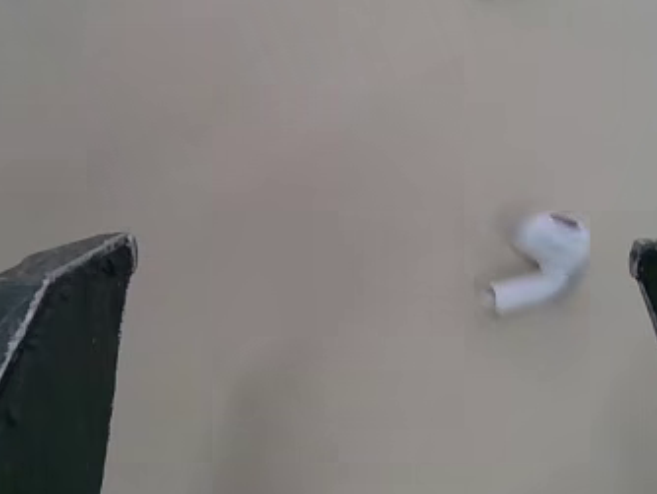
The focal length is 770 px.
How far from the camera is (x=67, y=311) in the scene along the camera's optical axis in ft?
0.263

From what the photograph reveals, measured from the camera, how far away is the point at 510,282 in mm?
165

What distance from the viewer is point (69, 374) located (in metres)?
0.080

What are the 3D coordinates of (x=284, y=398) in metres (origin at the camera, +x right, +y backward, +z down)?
(-0.008, -0.138, 0.026)

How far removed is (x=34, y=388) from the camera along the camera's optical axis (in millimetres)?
71

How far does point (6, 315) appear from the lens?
72mm

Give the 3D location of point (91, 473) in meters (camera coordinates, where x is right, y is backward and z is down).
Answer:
(-0.026, -0.086, 0.024)

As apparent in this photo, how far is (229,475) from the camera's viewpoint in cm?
12.2

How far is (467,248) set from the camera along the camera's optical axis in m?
0.170

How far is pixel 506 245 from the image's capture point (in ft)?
0.562

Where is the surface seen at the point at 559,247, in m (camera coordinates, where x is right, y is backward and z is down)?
(0.052, -0.171, 0.000)

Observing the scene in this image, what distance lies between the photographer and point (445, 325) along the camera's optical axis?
158 mm
